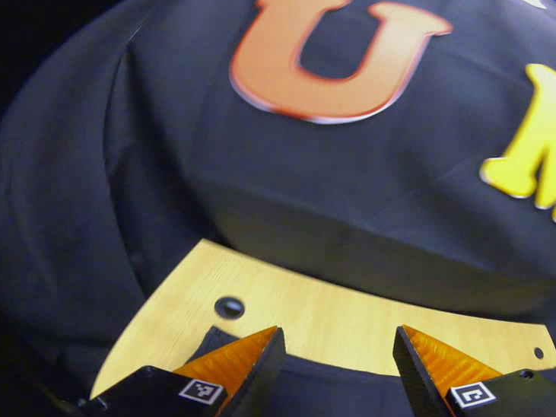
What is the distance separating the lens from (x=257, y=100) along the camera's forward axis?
0.360m

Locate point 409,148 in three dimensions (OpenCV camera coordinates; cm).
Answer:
(18.9, -10.8, 31.6)

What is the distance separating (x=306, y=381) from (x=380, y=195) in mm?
364

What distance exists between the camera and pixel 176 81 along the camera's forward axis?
0.378m

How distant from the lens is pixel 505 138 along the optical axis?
24.0cm

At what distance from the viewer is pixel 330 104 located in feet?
1.081

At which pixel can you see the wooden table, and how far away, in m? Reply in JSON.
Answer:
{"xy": [463, 330], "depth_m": 0.382}

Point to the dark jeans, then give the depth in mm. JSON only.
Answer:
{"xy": [326, 406], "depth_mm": 245}

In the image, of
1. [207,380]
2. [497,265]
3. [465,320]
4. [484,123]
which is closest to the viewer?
[207,380]

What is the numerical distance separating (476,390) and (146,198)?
669 mm

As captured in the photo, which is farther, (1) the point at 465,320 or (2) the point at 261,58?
(1) the point at 465,320

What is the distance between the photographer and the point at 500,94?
21.5 cm

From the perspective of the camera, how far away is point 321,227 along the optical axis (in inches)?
16.96

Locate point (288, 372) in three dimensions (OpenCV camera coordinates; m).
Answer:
(-0.004, 0.282, 0.298)

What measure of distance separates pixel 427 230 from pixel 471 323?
1.161ft

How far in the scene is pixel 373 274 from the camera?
0.456 meters

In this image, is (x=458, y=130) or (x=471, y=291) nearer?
(x=458, y=130)

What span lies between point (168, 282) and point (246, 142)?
32.9 cm

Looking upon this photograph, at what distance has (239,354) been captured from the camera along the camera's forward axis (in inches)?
4.09
